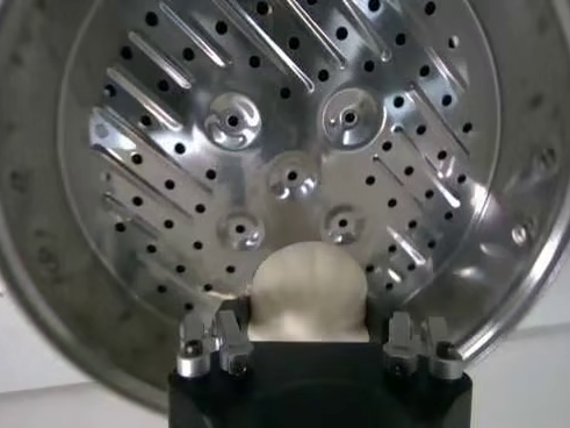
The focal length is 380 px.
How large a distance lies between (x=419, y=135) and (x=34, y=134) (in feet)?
0.732

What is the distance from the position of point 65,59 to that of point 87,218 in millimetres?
97

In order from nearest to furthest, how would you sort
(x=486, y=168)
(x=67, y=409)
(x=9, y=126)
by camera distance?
(x=9, y=126)
(x=486, y=168)
(x=67, y=409)

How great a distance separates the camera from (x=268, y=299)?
232 millimetres

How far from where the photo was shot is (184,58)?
214mm

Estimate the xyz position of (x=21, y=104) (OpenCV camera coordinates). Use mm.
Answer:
(-123, -51, 177)

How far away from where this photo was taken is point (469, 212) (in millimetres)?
271

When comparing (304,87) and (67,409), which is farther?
(67,409)

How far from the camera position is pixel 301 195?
257mm

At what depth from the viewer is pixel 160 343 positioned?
0.259 meters

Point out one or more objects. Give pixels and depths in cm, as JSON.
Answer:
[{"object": "steamer", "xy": [516, 233], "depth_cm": 23.6}]

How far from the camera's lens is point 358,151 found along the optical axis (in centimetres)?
24.7

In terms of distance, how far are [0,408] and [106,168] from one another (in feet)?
1.497

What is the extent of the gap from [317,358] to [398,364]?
32 mm

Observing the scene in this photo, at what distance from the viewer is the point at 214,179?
0.810ft

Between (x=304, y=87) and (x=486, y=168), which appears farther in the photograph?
(x=486, y=168)

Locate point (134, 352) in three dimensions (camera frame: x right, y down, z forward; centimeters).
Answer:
(-9.5, 8.7, 23.7)

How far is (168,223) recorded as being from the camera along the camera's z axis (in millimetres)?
259
